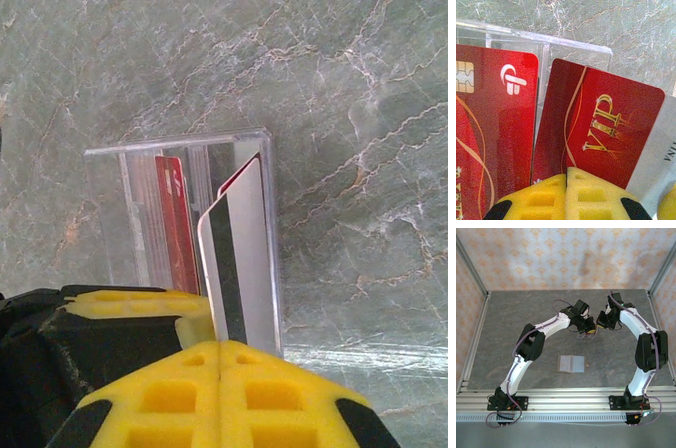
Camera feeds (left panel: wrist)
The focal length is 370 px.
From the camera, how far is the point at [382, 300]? Approximately 172mm.
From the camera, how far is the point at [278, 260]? Approximately 190mm.
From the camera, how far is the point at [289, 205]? Approximately 180mm.
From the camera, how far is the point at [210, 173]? Approximately 195mm.
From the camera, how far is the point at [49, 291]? Approximately 129mm.
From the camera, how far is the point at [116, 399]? Approximately 64mm.
